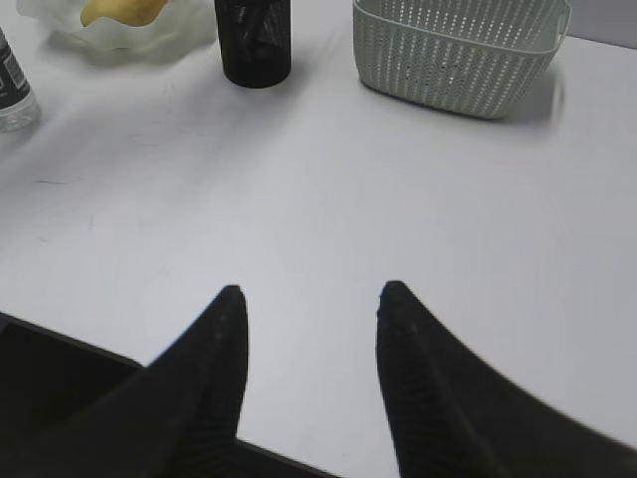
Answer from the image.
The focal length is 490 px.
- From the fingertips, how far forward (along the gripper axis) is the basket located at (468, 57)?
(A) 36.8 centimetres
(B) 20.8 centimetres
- A
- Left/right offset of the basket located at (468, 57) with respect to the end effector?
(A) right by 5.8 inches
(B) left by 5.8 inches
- A
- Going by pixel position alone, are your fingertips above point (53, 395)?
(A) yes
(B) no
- A
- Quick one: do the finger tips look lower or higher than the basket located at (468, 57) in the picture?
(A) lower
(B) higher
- A
